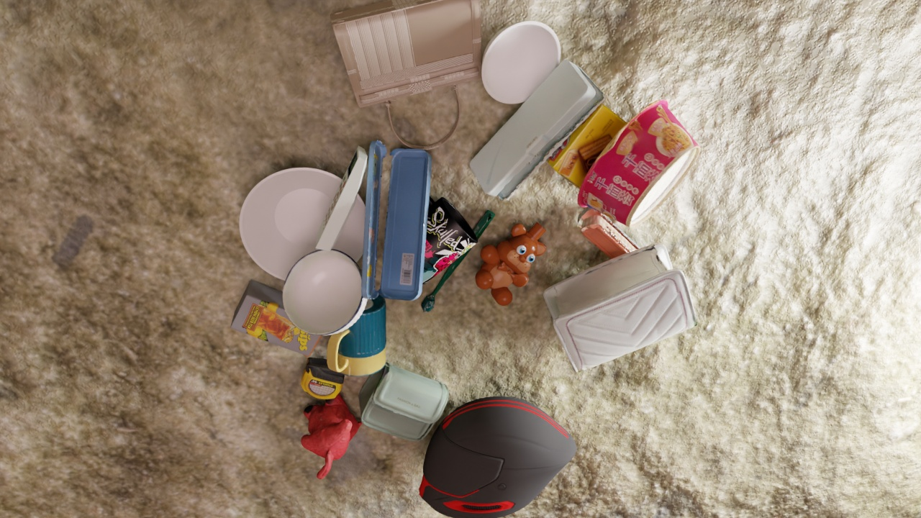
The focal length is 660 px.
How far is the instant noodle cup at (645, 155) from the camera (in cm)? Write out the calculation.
Edge pixels: (666, 101), (581, 206)
Actual size ~ 18.2 cm
Size in the image = sqrt((666 - 581)**2 + (206 - 101)**2) = 135 px
Depth = focal length * actual size / size in the image = 660 * 18.2 / 135 = 89.0 cm
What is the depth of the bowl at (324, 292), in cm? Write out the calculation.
Edge pixels: (324, 250), (324, 335)
Actual size ~ 11.7 cm
Size in the image = 335 - 250 = 85 px
Depth = focal length * actual size / size in the image = 660 * 11.7 / 85 = 90.8 cm
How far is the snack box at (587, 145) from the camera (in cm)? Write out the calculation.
Edge pixels: (611, 110), (561, 176)
Actual size ~ 11.3 cm
Size in the image = sqrt((611 - 561)**2 + (176 - 110)**2) = 83 px
Depth = focal length * actual size / size in the image = 660 * 11.3 / 83 = 89.9 cm
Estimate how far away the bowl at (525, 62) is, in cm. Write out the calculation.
Edge pixels: (549, 27), (487, 93)
Actual size ~ 11.7 cm
Size in the image = sqrt((549 - 487)**2 + (93 - 27)**2) = 91 px
Depth = focal length * actual size / size in the image = 660 * 11.7 / 91 = 84.9 cm
